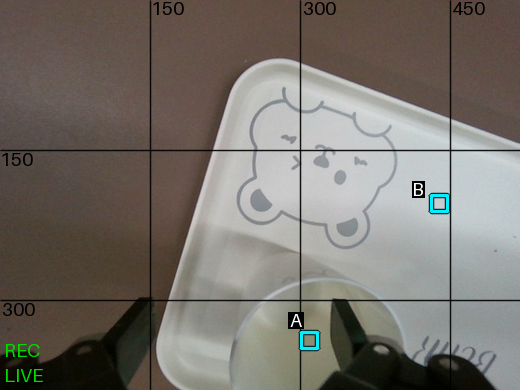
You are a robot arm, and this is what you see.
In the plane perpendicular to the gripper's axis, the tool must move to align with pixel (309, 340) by 3.9 centimeters right and 2.9 centimeters down.
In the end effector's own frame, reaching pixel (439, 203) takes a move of 13.5 centimeters right, 5.4 centimeters up and 6.2 centimeters forward.
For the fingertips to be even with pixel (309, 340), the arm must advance 2.9 centimeters.
